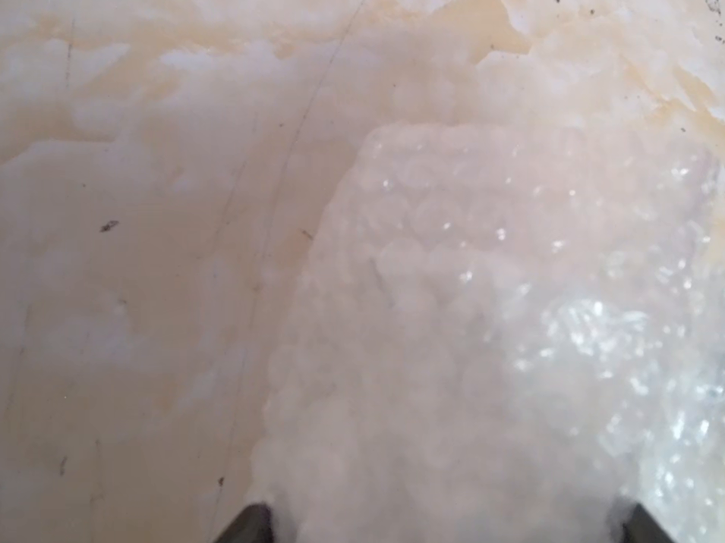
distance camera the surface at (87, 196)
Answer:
5.6 in
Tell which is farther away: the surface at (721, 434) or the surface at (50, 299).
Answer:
the surface at (721, 434)
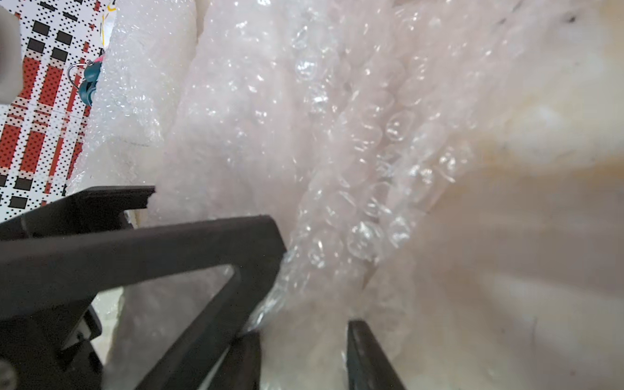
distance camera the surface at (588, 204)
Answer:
3.8 in
